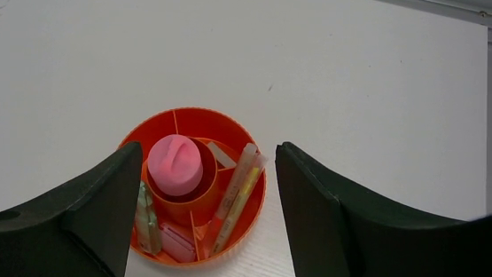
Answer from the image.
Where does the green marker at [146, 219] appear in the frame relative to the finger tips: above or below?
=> In the frame, the green marker at [146, 219] is below the finger tips.
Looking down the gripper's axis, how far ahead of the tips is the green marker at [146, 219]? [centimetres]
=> About 4.6 cm along the axis.
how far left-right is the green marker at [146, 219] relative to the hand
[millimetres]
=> That's 59 mm left.
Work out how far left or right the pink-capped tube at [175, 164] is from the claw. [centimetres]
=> 2.7 cm left, roughly.
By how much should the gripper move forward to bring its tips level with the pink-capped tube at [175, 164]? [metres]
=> It's 0.055 m.
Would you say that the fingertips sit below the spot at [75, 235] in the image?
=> No.
